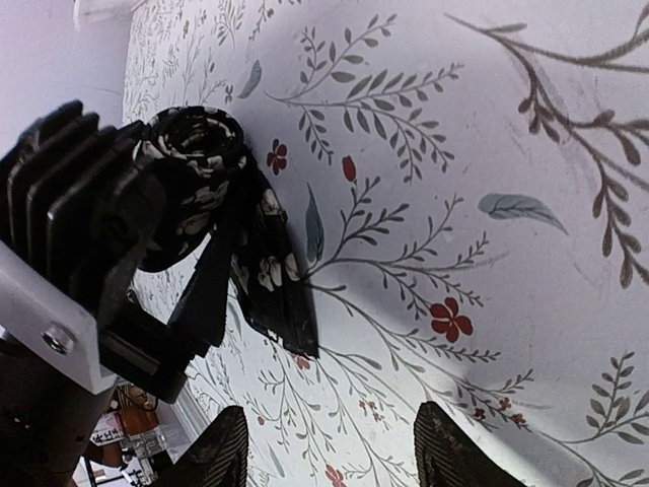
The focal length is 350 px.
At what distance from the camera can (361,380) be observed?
0.432 ft

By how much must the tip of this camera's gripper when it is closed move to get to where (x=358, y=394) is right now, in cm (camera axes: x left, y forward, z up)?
(-1.2, 4.1, -1.1)

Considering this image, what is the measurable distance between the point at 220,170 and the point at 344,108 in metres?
0.063

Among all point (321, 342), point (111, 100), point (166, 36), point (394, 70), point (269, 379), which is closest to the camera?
point (394, 70)

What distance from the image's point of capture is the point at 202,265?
0.136 m

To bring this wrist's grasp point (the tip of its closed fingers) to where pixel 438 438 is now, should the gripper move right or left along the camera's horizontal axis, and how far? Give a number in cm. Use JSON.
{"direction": "right", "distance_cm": 2.6}

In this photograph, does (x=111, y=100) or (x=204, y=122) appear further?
(x=111, y=100)

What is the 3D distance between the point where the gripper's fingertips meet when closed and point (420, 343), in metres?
0.038

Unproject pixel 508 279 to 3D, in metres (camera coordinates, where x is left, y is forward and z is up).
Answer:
(-0.048, 0.082, -0.010)

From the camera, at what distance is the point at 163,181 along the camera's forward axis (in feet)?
0.440

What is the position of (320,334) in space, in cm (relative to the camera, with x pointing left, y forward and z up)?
(0.2, 14.8, -4.1)

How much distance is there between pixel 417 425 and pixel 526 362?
37mm

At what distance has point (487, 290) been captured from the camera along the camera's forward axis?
8.8 cm

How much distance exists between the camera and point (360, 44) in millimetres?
109

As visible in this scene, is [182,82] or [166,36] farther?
[166,36]

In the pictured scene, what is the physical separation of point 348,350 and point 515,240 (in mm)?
82

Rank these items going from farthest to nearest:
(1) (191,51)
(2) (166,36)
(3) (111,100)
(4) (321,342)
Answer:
(3) (111,100) > (2) (166,36) > (1) (191,51) > (4) (321,342)

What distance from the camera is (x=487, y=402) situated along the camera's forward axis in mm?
89

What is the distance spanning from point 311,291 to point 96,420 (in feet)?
0.372

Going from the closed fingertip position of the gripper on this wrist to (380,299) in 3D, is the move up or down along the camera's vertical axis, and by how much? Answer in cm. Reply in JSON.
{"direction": "up", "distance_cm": 3.2}

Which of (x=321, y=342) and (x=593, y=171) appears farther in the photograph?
(x=321, y=342)

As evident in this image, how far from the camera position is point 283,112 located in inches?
5.86

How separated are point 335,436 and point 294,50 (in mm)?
182

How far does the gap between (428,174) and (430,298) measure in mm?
38

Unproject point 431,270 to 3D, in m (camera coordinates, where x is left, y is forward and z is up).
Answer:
(-0.032, 0.102, -0.009)

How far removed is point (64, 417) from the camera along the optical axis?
3.67 inches

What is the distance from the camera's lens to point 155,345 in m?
0.119
